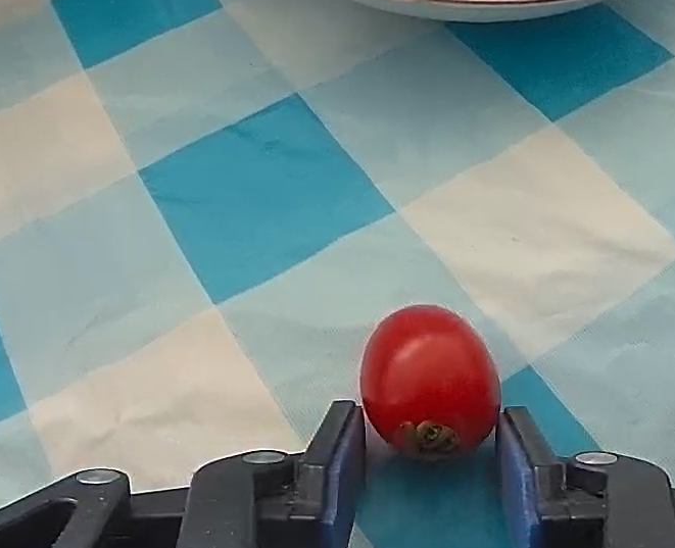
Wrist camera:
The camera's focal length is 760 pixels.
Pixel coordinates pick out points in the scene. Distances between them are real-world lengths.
### What distance is there between the spot at pixel (189, 132) and the spot at pixel (258, 297)? Roughly is fine.
Approximately 0.07 m

### is the spot at pixel (84, 408) further away than 0.32 m from cam
Write 1 for yes and 0 for no.
0

### Which is farther from the spot the photo was taken from, the spot at pixel (206, 77) or the spot at pixel (629, 236)?
The spot at pixel (206, 77)

### What's the depth to the spot at pixel (189, 132)? Roughly is fine.
Approximately 0.23 m

### Looking at this photo, is the spot at pixel (431, 84) farther from the camera than the spot at pixel (258, 297)? Write 1 for yes and 0 for no.
1

